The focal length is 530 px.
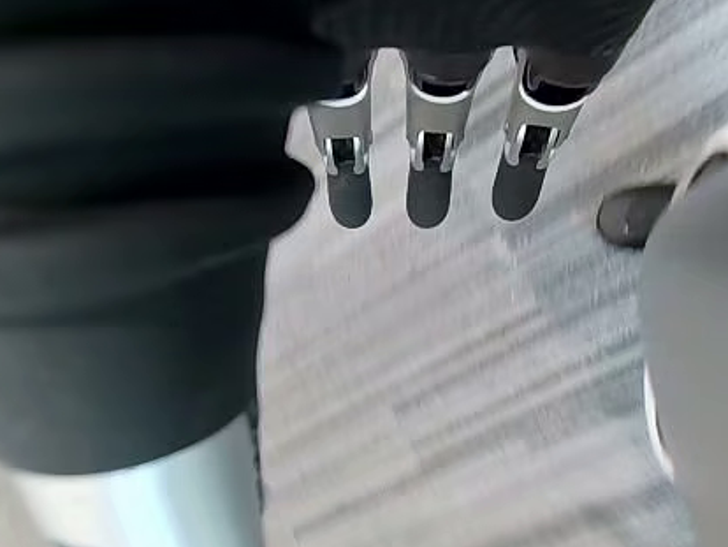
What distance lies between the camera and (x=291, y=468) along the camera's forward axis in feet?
2.33

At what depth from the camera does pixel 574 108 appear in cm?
12.9

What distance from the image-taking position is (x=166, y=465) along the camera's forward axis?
0.220ft

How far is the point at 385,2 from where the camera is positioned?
7.2cm

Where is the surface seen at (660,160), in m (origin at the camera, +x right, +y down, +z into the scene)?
(0.303, -0.114, 0.547)

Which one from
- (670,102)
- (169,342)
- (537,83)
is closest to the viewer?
(169,342)

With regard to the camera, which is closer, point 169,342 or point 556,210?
point 169,342

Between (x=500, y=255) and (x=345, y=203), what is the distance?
447 millimetres

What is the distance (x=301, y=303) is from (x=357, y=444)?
19.8 centimetres

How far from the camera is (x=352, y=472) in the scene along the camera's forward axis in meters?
0.68

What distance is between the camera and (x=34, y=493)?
0.222 feet

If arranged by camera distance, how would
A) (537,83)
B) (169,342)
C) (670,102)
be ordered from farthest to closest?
(670,102) > (537,83) > (169,342)

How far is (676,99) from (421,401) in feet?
1.39

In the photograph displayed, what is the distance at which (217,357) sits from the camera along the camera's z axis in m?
0.07

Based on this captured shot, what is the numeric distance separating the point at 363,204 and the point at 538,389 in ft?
1.53

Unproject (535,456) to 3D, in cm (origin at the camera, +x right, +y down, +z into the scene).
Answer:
(19.6, 20.9, 58.6)

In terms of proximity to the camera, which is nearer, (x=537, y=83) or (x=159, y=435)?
(x=159, y=435)

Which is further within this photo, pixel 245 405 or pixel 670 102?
pixel 670 102

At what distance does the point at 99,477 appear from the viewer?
0.213ft

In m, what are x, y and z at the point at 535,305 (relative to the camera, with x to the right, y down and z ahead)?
(0.192, 0.036, 0.588)

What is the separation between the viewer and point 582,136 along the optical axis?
0.57 metres

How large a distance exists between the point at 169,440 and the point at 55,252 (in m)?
0.03

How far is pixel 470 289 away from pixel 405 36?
0.55 meters
